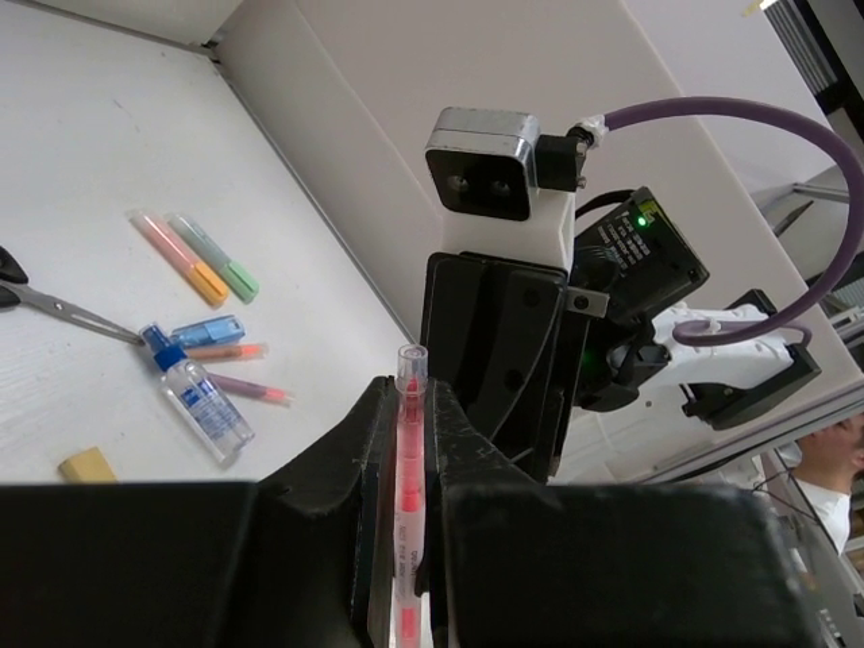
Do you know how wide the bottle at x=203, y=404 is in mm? 37 mm.
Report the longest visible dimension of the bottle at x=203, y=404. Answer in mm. 130 mm.
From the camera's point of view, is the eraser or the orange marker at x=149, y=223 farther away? The orange marker.
